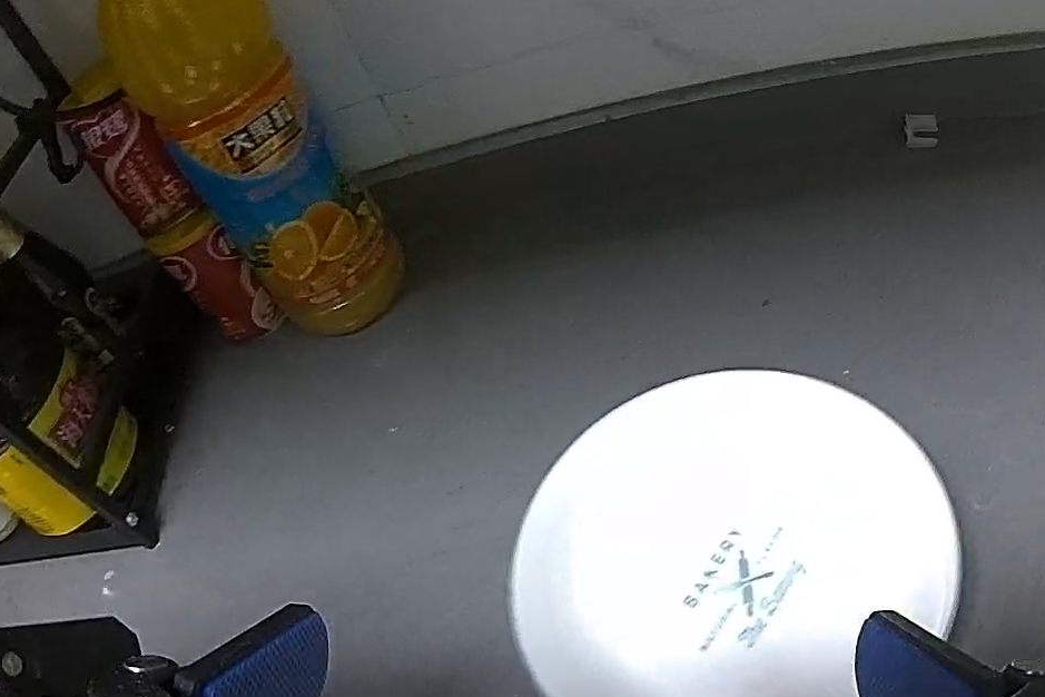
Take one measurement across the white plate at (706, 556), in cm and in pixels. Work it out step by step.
True size ≈ 17.4 cm
Opposite edges: (513, 629), (943, 492)
Size in the image = √((943 − 513)² + (629 − 492)²) = 451 px
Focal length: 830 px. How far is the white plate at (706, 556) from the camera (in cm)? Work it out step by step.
Depth = focal length × true size ÷ size in the image = 830 × 17.4 ÷ 451 = 32.0 cm
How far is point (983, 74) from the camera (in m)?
0.423
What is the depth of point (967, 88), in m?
0.430
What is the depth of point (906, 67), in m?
0.424
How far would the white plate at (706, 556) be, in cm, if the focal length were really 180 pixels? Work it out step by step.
Depth = focal length × true size ÷ size in the image = 180 × 17.4 ÷ 451 = 6.9 cm
